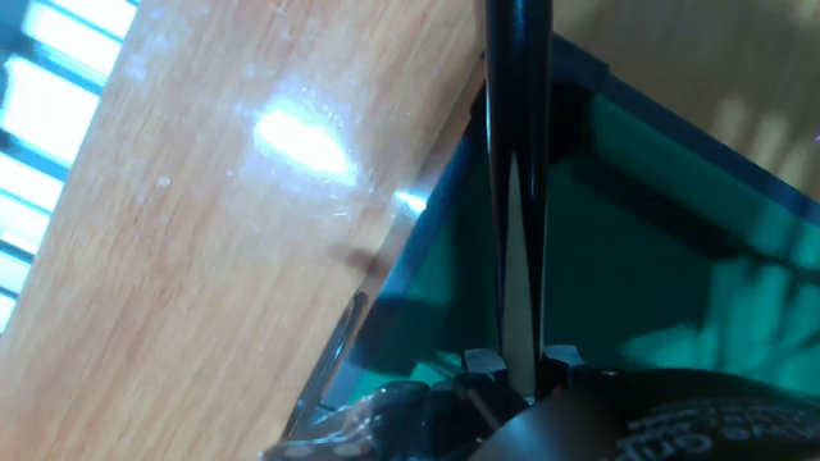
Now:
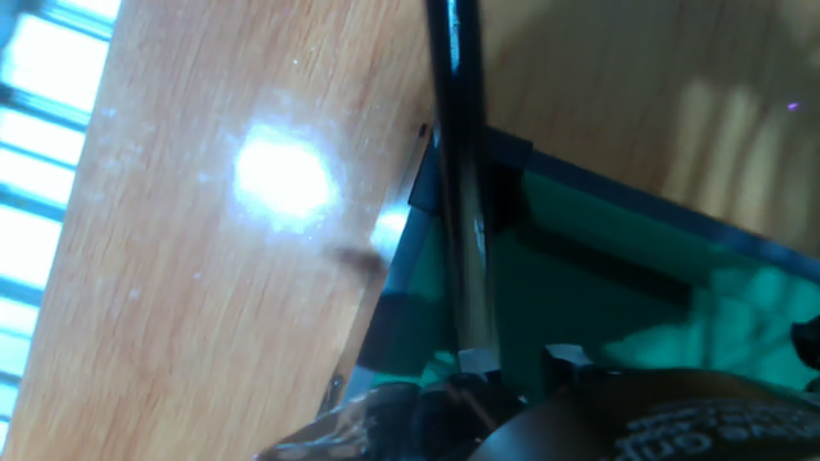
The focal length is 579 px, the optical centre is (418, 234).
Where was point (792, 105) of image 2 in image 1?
out of view
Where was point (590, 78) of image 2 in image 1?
[657, 29]
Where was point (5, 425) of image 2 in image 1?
[12, 301]
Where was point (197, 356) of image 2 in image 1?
[218, 257]
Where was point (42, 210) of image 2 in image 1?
[80, 82]
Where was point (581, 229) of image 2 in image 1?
[641, 165]
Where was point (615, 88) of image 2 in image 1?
[681, 44]
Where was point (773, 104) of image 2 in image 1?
out of view
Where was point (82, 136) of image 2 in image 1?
[132, 10]
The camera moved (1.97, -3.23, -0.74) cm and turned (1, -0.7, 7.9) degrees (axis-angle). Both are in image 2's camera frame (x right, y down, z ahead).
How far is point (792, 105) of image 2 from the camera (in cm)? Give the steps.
Match in image 1: out of view, so can't triangulate
Estimated depth ≈ 31.0 cm
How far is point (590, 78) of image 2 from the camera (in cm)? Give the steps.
Match in image 1: (657, 29)
Lens distortion: small
With the camera's turn undone = (657, 29) rotated by (-1, 0.7, -7.9) degrees = (634, 8)
Parallax in y = 8 − 78 = -70 px
Pixels from centre = 8 − 234 = -226 px
Depth = (focal length × move down − pixels from centre × move ahead) ÷ parallax = (579 × (-3.23) − (-226) × (-0.74)) ÷ (-70) = (-1870.17 − 167.24) ÷ (-70) = -2037.41 ÷ (-70) = 29.1 cm
